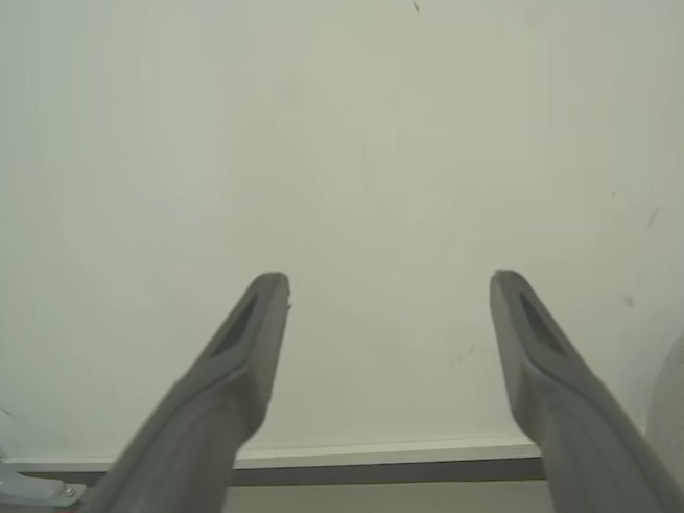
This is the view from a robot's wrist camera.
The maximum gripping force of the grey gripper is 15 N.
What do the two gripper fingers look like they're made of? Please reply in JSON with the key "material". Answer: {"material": "plastic or rubber"}
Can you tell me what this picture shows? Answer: Two grey gripper fingers are held apart in front of a plain, pale, lightly scuffed surface, with a darker strip running along its lower edge.
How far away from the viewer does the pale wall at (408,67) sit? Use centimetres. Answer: 49.3 centimetres
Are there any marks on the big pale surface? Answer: Yes, it has a few small dark scuffs and faint smudges scattered across it.
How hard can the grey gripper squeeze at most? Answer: 15 N at most
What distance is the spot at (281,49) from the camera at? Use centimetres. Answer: 53.0 centimetres
